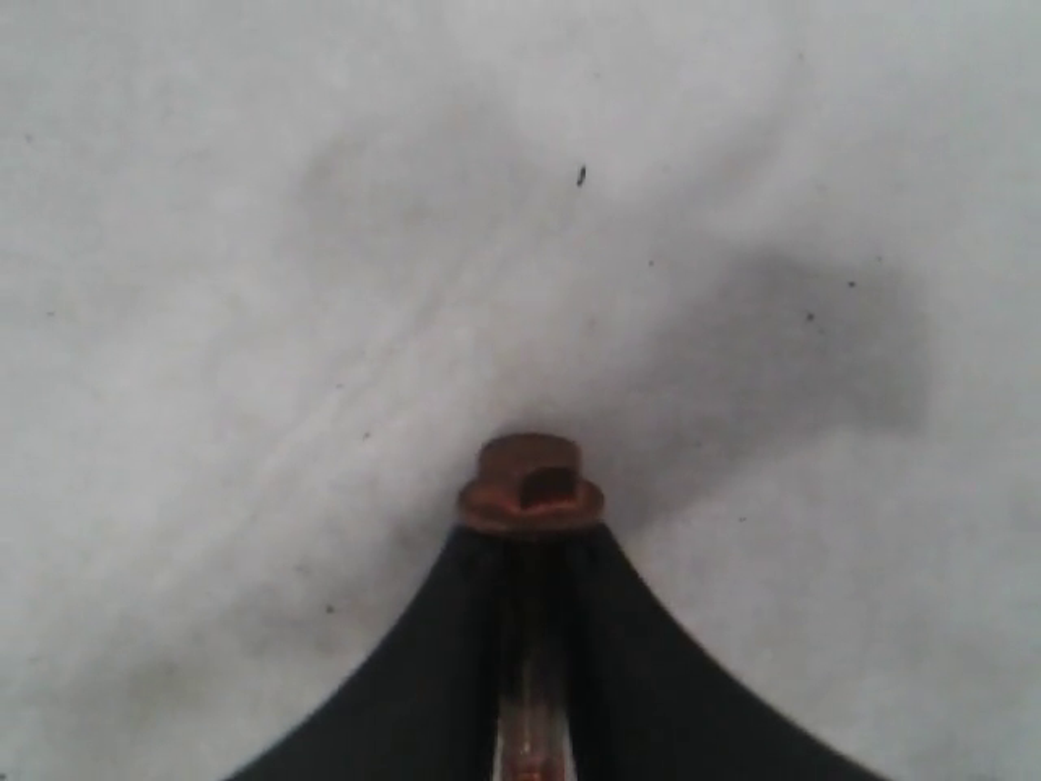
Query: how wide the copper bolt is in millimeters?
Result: 18
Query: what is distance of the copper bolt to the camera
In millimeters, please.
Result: 112
